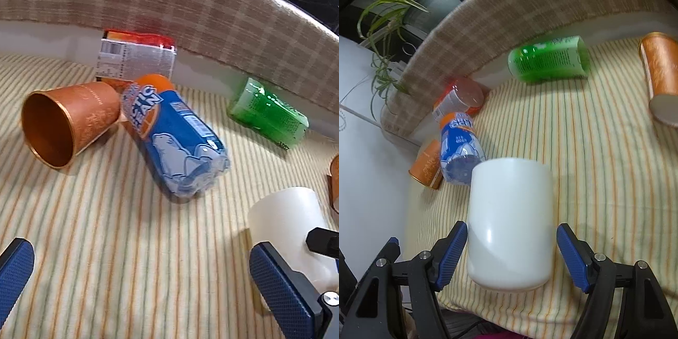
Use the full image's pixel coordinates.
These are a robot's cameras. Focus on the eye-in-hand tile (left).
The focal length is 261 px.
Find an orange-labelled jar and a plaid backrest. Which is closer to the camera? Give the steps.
Orange-labelled jar: pixel (176, 137), depth: about 22.3 cm
Plaid backrest: pixel (181, 8), depth: about 30.6 cm
Comparison: 22.3 < 30.6
Answer: orange-labelled jar
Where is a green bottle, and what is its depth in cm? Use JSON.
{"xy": [267, 113], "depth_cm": 33.8}
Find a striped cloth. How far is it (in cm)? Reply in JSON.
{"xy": [97, 240], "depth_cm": 20.6}
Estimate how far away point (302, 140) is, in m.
0.404
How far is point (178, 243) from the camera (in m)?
0.220
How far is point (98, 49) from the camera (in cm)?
36.3
